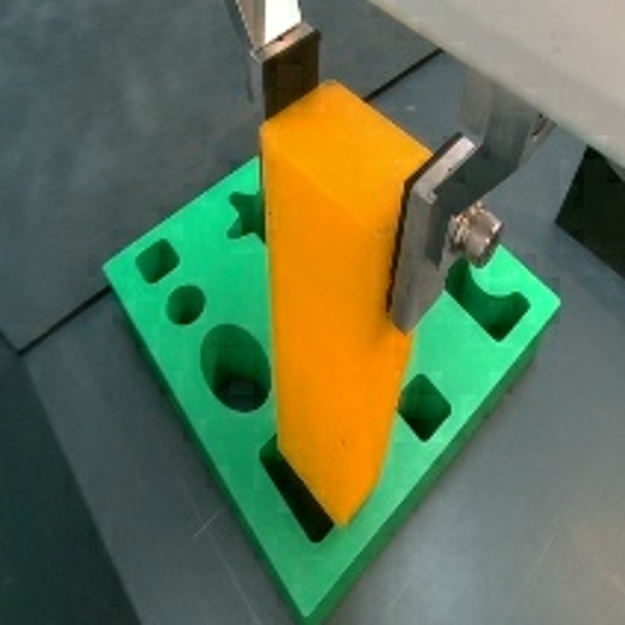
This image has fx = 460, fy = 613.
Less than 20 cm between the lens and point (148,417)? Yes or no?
No
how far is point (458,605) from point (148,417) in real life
Estimated: 22.7 cm.
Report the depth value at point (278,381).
20.2 cm or so.
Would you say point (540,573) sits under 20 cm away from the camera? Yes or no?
No
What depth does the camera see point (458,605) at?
Maybe 27.1 cm.
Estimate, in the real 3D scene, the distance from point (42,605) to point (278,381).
Approximately 13.7 cm.
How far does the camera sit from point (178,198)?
That's 40.8 cm.
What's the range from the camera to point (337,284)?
I'd say 13.8 cm.
